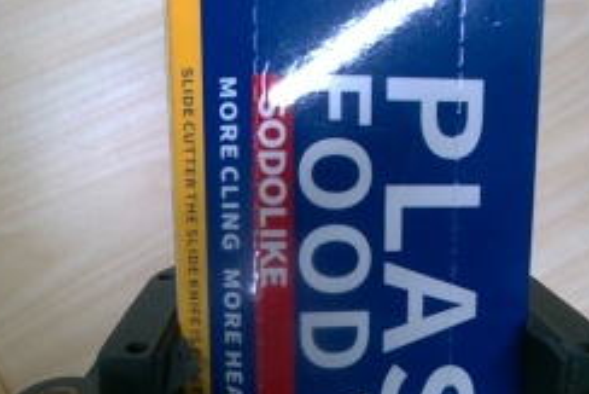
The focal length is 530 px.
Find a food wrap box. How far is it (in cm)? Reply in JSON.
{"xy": [353, 83], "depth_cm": 7.5}
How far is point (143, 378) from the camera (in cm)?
7.1
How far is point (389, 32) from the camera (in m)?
0.074
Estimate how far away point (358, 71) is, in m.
0.075
